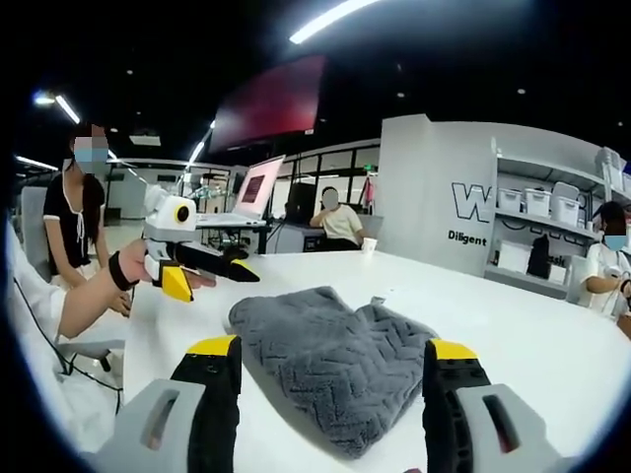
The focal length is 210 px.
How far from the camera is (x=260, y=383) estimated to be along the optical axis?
0.179 m

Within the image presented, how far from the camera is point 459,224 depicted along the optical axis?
2238mm

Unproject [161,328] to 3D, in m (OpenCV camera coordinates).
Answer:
(-0.241, 0.120, 0.214)

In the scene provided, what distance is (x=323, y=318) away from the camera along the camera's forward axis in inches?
10.55

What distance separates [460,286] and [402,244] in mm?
2158

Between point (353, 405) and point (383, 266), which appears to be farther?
point (383, 266)

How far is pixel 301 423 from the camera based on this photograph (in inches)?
5.35

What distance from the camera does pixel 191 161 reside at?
16.228ft

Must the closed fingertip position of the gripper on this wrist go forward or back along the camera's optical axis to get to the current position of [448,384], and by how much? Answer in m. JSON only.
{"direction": "back", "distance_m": 0.071}

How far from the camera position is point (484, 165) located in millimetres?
1912

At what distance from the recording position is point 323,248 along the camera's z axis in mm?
2393

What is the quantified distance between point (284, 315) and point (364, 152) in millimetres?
4045

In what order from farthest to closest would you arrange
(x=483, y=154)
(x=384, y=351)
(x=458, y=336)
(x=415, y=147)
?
(x=415, y=147), (x=483, y=154), (x=458, y=336), (x=384, y=351)

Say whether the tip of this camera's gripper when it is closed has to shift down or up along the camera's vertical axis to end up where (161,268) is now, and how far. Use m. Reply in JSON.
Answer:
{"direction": "up", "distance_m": 0.033}

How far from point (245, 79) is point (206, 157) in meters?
5.376

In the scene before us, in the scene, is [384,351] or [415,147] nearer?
[384,351]

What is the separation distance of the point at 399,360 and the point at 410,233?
270.4cm

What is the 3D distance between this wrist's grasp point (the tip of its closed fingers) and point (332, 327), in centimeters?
12.8

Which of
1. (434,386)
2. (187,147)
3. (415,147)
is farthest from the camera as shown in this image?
(187,147)

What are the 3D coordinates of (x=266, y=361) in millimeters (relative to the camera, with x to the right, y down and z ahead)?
(-59, 113, 177)

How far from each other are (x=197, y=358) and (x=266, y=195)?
655mm

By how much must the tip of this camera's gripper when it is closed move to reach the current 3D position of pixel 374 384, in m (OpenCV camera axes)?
(0.027, 0.057, 0.011)

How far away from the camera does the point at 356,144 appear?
12.567ft

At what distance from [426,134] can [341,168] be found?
2119mm

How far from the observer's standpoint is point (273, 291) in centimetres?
44.5

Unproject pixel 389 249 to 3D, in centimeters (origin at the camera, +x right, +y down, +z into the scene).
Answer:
(88.7, 5.1, 285.2)

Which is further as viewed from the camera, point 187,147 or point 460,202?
point 187,147
